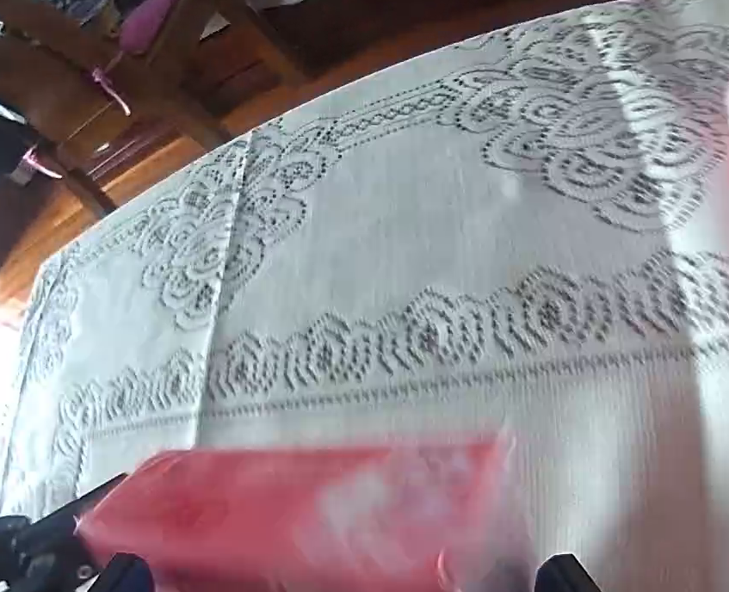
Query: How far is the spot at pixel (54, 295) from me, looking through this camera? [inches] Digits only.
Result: 15.6
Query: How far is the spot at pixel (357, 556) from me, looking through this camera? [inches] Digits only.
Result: 3.4
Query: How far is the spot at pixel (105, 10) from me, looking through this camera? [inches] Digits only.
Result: 29.4
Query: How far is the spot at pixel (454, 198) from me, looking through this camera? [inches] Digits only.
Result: 8.9
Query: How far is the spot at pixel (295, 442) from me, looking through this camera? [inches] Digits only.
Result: 8.1
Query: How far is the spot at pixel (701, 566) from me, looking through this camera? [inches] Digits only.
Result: 4.5
